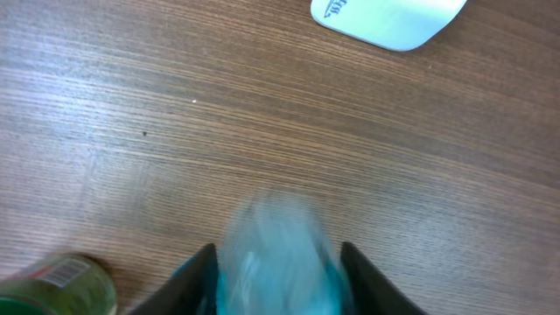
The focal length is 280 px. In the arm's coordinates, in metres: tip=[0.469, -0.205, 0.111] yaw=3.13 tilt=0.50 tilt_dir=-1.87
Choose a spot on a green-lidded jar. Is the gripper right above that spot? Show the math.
Green-lidded jar: at (63, 287)
Where the gripper would land: (277, 258)
Offset right in the picture ≈ -0.109 m
Offset up in the picture ≈ -0.037 m
Picture right, in the arm's axes = (cos(yaw), sin(yaw)) = (cos(3.13), sin(3.13)) = (-1.000, 0.012)
Picture up, in the arm's axes = (-sin(yaw), cos(yaw)) = (-0.012, -1.000)
Move = offset right · picture right + offset up · picture up = -0.109 · (-1.000, 0.012) + (-0.037) · (-0.012, -1.000) = (0.109, 0.036) m
Goal = tip + move = (0.469, -0.205) + (0.109, 0.036) = (0.578, -0.169) m
Length of the move = √(0.109² + 0.036²) = 0.115 m
Lined up (within 0.02 m)? 0.115 ≥ 0.02, so no
